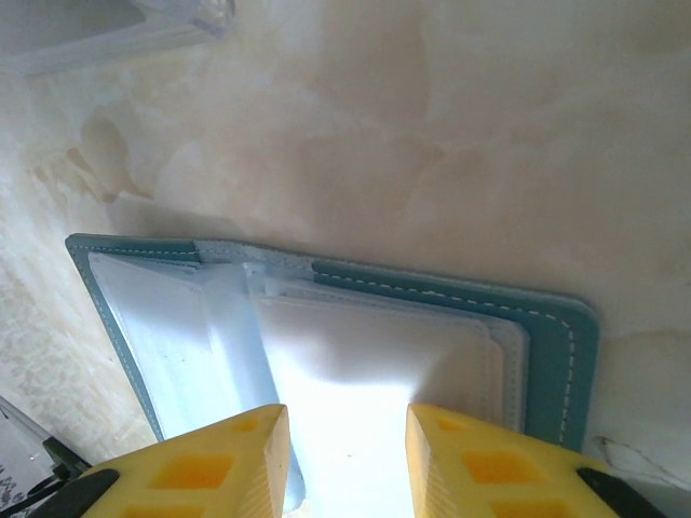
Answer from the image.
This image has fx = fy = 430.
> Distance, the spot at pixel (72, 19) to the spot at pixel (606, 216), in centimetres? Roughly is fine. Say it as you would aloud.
fourteen centimetres
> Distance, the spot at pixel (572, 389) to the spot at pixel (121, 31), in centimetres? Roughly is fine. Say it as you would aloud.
thirteen centimetres
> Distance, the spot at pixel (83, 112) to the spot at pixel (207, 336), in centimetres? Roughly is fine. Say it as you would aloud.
eight centimetres
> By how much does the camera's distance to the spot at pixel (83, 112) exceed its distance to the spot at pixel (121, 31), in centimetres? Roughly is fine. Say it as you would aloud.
three centimetres
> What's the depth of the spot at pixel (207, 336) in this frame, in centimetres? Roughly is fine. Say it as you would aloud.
eleven centimetres
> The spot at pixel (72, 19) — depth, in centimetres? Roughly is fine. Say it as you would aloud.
eleven centimetres
